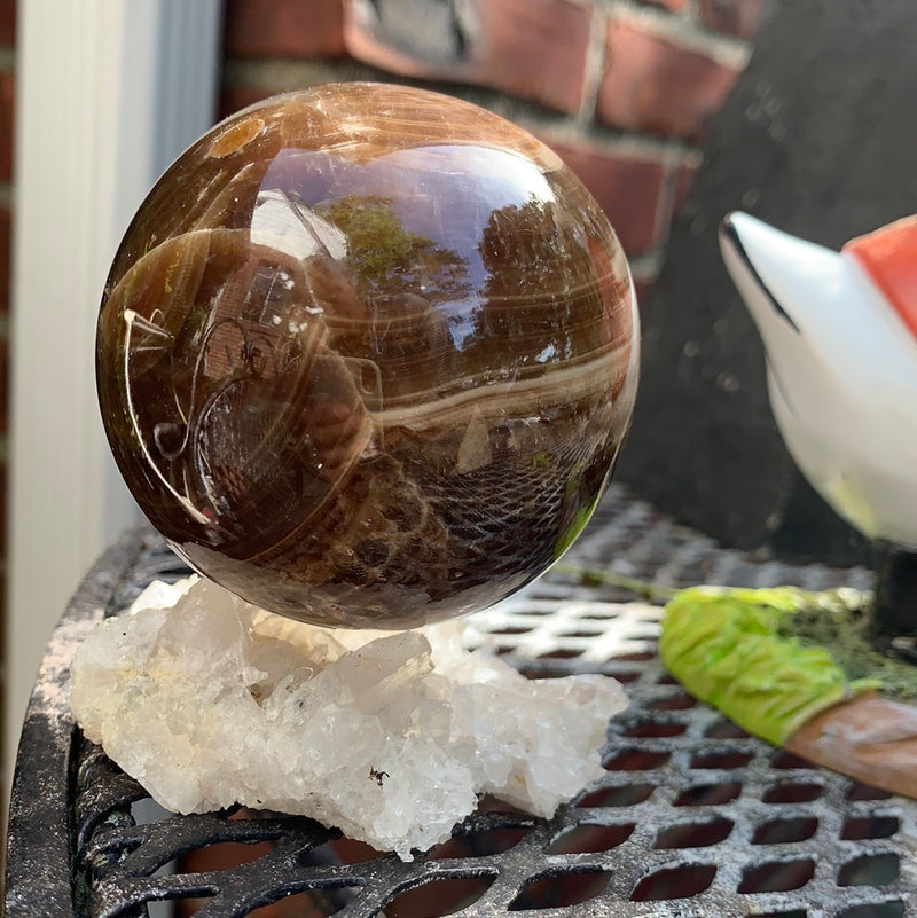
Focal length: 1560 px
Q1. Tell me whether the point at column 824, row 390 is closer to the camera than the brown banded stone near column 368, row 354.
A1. No

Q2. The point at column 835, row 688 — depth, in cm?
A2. 27.4

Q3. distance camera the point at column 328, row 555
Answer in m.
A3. 0.220

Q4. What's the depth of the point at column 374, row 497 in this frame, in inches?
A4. 8.5

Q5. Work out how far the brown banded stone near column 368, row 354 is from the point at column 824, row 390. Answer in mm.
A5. 101

